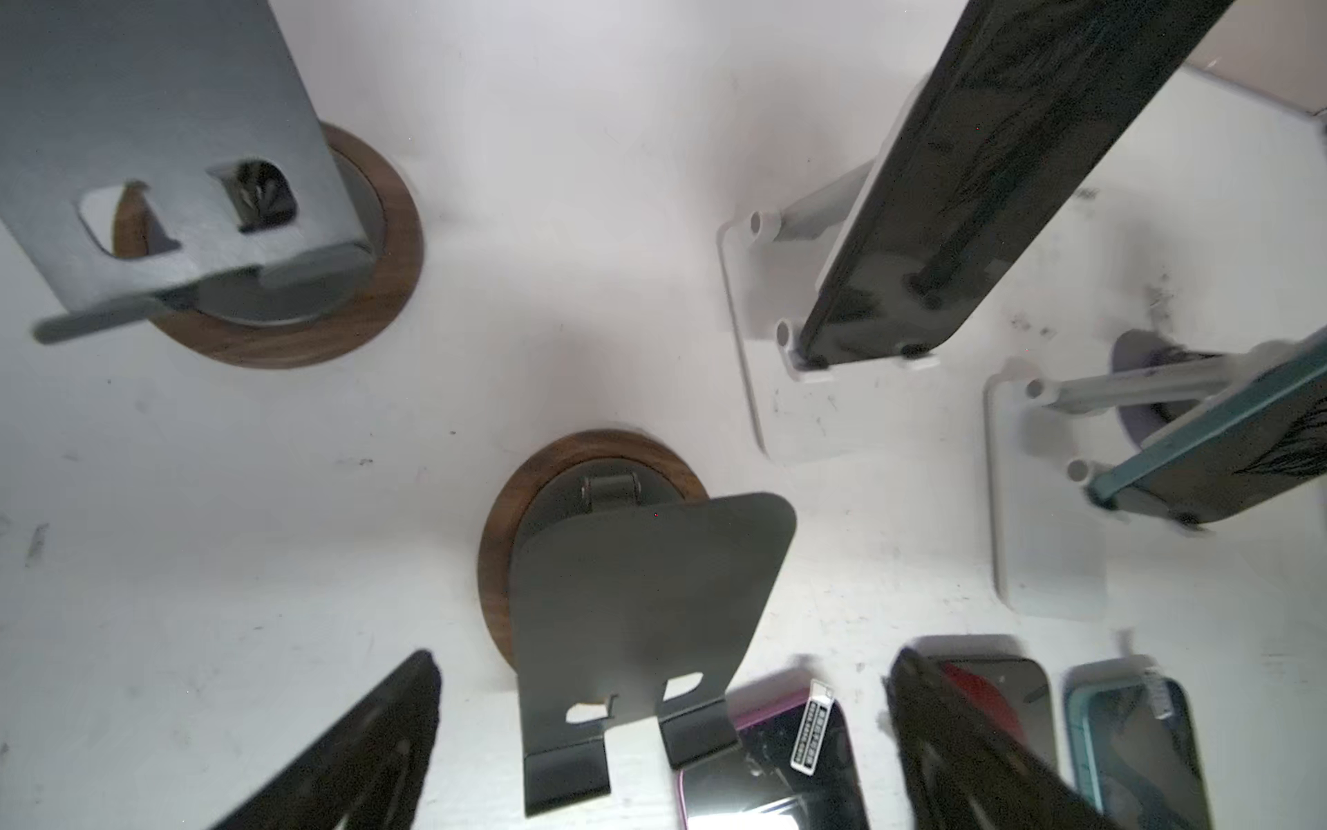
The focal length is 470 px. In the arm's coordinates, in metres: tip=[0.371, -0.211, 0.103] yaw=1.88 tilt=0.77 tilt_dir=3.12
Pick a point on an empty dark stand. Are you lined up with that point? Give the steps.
Empty dark stand: pixel (632, 610)
Where the gripper would land if it went straight down: (632, 644)
Error right in the image ≈ -0.001 m
Error up in the image ≈ 0.009 m
Image right, in the arm's axes = (cos(yaw), sin(yaw)) = (cos(1.88), sin(1.88)) = (-0.304, 0.953)
Image up, in the arm's axes = (-sin(yaw), cos(yaw)) = (-0.953, -0.304)
Move = error right · image right + error up · image up = -0.001 · (-0.304, 0.953) + 0.009 · (-0.953, -0.304) = (-0.008, -0.004) m
Goal = tip + move = (0.371, -0.211) + (-0.008, -0.004) = (0.363, -0.215) m
Length of the move = √((-0.008)² + (-0.004)²) = 0.009 m
Lined up (within 0.02 m)? 0.009 < 0.02, so yes
